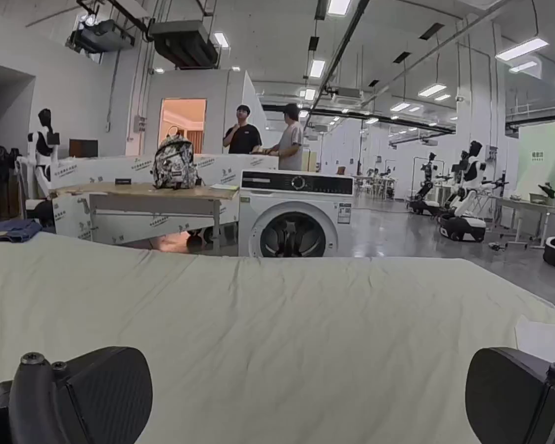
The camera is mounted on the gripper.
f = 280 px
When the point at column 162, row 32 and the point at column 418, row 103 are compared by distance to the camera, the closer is the point at column 162, row 32.
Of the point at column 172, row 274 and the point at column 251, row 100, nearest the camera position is the point at column 172, row 274.
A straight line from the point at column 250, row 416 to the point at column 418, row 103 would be 8.5 m long.
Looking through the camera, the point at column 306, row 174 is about 1.4 m away.
